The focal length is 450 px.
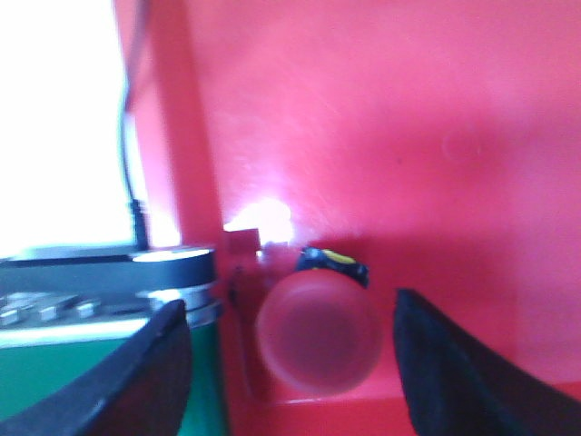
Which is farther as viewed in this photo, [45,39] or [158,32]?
[45,39]

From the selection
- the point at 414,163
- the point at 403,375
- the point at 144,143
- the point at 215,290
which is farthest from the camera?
the point at 414,163

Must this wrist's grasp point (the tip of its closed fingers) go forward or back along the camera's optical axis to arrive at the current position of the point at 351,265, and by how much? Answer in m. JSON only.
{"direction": "forward", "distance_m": 0.047}

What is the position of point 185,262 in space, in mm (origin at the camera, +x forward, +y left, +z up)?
(143, 33, -17)

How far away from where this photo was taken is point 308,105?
0.205 metres

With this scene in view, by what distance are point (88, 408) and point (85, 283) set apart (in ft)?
0.295

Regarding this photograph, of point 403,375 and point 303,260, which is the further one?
point 303,260

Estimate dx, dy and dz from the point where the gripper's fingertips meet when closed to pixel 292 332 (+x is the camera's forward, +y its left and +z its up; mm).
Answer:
(12, 2, -4)

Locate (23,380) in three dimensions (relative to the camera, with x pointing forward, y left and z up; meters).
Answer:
(0.146, 0.086, -0.056)

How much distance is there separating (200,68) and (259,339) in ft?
0.428

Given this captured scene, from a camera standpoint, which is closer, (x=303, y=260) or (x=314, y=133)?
(x=303, y=260)

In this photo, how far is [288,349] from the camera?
5.10 inches

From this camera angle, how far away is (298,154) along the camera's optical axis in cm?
20.5

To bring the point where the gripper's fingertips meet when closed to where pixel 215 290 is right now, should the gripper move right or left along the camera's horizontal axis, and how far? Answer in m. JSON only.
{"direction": "left", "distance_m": 0.028}

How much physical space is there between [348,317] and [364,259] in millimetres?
80

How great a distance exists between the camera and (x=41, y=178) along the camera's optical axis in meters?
0.219

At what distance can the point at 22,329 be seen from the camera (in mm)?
148

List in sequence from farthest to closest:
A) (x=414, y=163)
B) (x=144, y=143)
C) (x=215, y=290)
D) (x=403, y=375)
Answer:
(x=414, y=163)
(x=144, y=143)
(x=215, y=290)
(x=403, y=375)

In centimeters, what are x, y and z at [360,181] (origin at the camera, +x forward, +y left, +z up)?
(20.4, -3.3, 1.2)

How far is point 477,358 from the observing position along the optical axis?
0.081 metres

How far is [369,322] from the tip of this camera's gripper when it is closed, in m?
0.023

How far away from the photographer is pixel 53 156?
0.218 metres

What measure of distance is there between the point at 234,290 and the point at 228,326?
1.7 cm

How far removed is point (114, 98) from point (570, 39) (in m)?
0.206

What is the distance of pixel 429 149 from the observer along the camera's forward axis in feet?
0.659

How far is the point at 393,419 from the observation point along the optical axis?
0.638 feet

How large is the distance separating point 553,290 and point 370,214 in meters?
0.086
